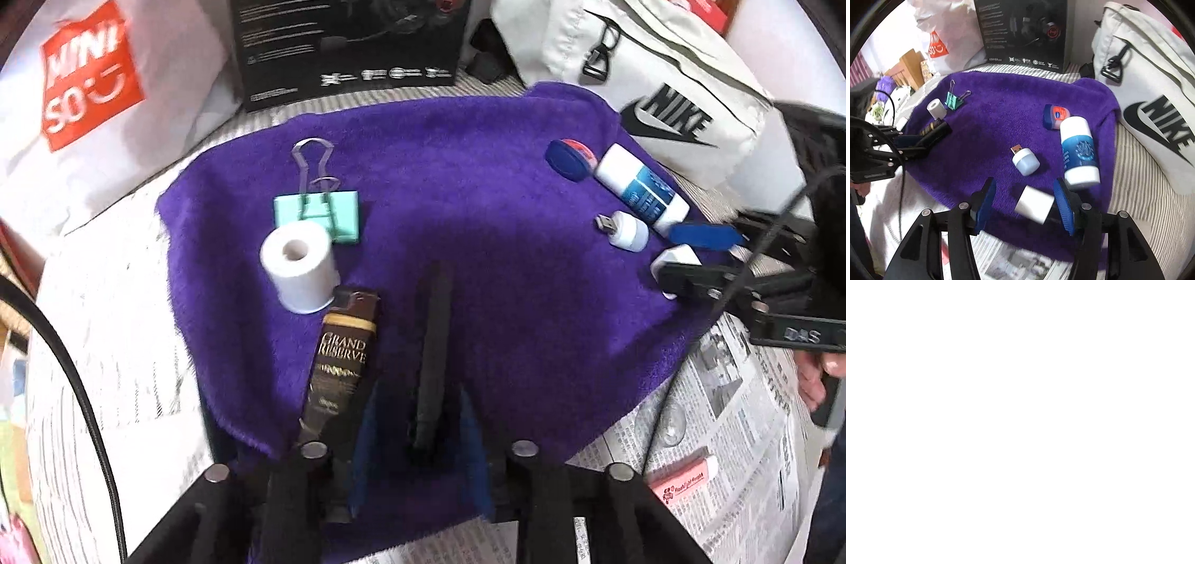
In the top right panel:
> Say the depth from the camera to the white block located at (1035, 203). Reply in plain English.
The photo places the white block located at (1035, 203) at a depth of 10.6 cm.
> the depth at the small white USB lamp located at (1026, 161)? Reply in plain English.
The small white USB lamp located at (1026, 161) appears at a camera distance of 13.2 cm.
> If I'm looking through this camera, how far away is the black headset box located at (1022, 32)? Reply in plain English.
The range from the camera to the black headset box located at (1022, 32) is 20.1 cm.
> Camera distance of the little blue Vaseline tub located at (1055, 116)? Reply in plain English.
The little blue Vaseline tub located at (1055, 116) sits 16.1 cm from the camera.
